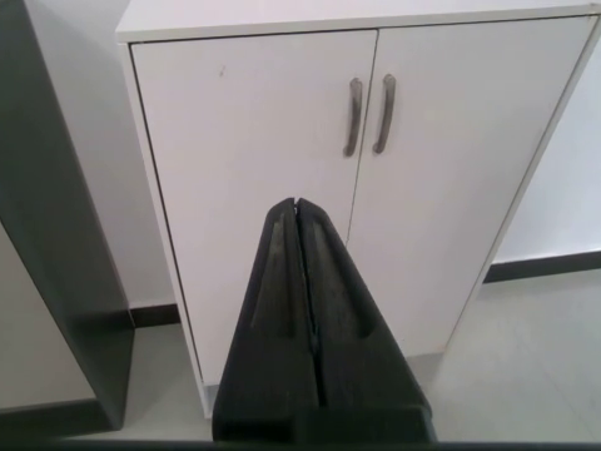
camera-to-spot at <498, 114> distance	0.51 meters
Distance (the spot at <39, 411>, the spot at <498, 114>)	0.86 meters
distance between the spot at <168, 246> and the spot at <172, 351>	0.49 meters
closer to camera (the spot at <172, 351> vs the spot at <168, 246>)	the spot at <168, 246>
